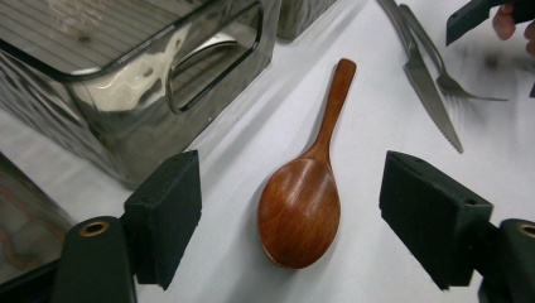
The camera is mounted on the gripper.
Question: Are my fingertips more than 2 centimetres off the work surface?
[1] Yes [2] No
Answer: 1

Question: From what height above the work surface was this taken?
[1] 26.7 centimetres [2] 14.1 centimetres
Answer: 2

